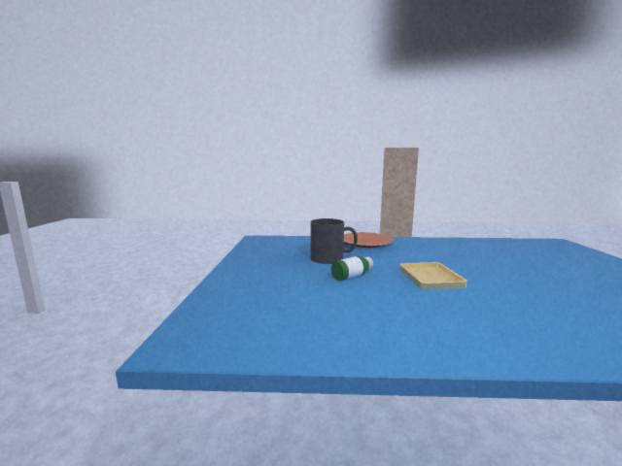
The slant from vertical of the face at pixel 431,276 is 90 degrees.
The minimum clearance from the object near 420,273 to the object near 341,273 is 7 cm.
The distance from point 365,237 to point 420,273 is 34 cm.
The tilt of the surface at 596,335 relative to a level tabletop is 0 degrees.
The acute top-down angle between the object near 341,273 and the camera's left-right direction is 35 degrees.
